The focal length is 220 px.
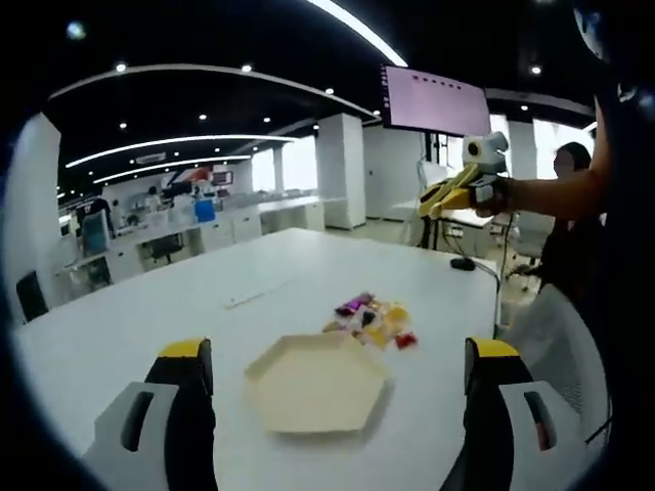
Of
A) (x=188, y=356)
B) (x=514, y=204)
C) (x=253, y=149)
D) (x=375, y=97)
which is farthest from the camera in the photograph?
(x=253, y=149)

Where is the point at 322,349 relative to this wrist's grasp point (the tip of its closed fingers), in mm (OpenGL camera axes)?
(-23, -131, -240)

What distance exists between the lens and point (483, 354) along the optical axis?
0.077 m

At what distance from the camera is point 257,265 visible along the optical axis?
81.0 cm

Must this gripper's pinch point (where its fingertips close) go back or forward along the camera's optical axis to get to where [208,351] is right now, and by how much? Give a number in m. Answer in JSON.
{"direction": "back", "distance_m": 0.031}

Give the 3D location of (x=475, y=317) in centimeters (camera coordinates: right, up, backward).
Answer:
(32.2, -15.8, -41.1)

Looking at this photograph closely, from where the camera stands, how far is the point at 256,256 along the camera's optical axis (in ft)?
3.003

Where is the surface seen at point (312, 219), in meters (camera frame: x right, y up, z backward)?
(-0.376, 0.472, -3.359)

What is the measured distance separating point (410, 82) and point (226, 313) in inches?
44.12

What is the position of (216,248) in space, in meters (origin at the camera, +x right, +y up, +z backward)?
(-1.365, 0.018, -2.196)

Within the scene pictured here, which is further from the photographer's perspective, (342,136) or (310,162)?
(310,162)

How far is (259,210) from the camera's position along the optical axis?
2920 mm

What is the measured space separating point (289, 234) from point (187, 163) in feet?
20.345

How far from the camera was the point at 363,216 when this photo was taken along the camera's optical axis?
4.841 meters

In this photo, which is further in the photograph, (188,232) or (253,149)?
(253,149)

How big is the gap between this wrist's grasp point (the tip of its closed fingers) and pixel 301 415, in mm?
211

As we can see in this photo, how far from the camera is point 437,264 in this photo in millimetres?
727

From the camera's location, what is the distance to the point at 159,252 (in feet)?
7.784

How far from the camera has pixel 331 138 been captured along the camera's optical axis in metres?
4.262

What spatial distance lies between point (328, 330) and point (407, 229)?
3233mm

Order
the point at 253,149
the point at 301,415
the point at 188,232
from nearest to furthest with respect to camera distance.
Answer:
the point at 301,415 < the point at 188,232 < the point at 253,149

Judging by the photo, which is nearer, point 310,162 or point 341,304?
point 341,304

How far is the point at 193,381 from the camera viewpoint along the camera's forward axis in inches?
2.46

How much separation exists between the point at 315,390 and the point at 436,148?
6.533ft

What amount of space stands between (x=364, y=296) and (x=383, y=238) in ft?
11.153

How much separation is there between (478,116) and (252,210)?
9.592 ft

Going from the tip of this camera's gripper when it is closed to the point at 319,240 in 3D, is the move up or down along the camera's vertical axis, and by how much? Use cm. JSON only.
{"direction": "up", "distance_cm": 9.5}
